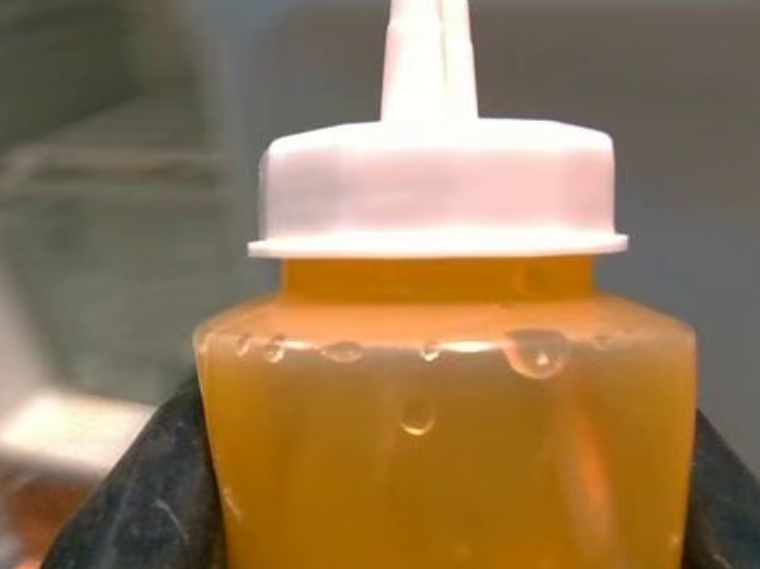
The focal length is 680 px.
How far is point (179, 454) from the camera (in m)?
0.066
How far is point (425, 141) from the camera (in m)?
0.060
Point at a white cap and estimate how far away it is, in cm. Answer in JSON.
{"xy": [439, 180], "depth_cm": 6.0}
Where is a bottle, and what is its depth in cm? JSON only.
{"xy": [449, 427], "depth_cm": 5.7}
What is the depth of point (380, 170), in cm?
6.1
